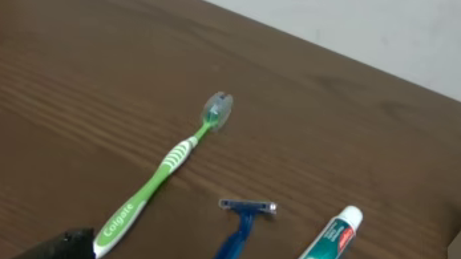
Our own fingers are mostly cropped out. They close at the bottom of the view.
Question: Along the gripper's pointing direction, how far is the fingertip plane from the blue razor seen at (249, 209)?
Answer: That'd be 185 mm.

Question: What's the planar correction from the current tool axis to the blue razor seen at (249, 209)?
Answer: You'd move 34 mm left and 145 mm down.

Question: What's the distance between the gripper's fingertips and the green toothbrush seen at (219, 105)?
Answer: Estimated at 310 mm.

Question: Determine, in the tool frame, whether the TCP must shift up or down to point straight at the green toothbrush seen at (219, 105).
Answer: Move down.

